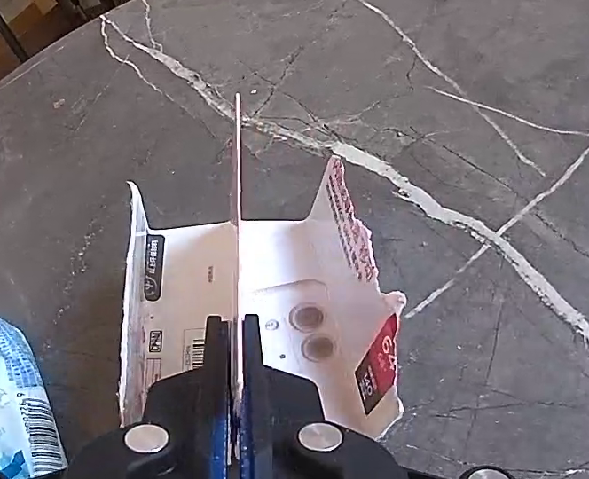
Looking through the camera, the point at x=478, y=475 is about 7.4 centimeters away.
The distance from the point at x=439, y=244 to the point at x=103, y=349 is 10.7 centimeters.
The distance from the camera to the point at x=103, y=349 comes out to 16.3 centimeters.
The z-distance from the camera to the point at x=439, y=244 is 15.3 centimeters.
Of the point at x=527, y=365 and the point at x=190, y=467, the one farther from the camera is the point at x=527, y=365.
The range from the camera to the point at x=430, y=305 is 14.3 centimeters.
